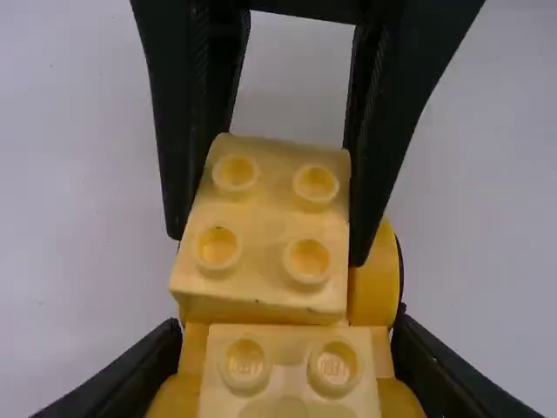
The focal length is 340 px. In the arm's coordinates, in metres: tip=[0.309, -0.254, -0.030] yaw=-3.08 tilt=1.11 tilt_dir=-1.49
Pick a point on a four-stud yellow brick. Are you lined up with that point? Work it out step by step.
Four-stud yellow brick: pixel (265, 228)
Spot straight below the gripper: (287, 335)
Error right in the image ~ -0.003 m
Error up in the image ~ 0.008 m
Image right, in the arm's axes = (cos(yaw), sin(yaw)) = (cos(-3.08), sin(-3.08)) = (-0.998, -0.062)
Image up, in the arm's axes = (-sin(yaw), cos(yaw)) = (0.062, -0.998)
Move = error right * image right + error up * image up = -0.003 * (-0.998, -0.062) + 0.008 * (0.062, -0.998) = (0.003, -0.008) m
Target = tip + move = (0.309, -0.254) + (0.003, -0.008) = (0.312, -0.262) m
Distance to move = sqrt(0.003**2 + (-0.008)**2) = 0.009 m
Lined up (within 0.02 m)? 0.009 < 0.02, so yes
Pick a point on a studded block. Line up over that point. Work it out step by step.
Studded block: pixel (291, 372)
Spot straight below the gripper: (287, 335)
Error right in the image ~ 0.002 m
Error up in the image ~ -0.017 m
Image right, in the arm's axes = (cos(yaw), sin(yaw)) = (cos(-3.08), sin(-3.08)) = (-0.998, -0.062)
Image up, in the arm's axes = (-sin(yaw), cos(yaw)) = (0.062, -0.998)
Move = error right * image right + error up * image up = 0.002 * (-0.998, -0.062) + (-0.017) * (0.062, -0.998) = (-0.003, 0.017) m
Target = tip + move = (0.309, -0.254) + (-0.003, 0.017) = (0.306, -0.237) m
Distance to move = sqrt((-0.003)**2 + 0.017**2) = 0.017 m
Lined up to begin with (within 0.02 m)? 0.017 < 0.02, so yes
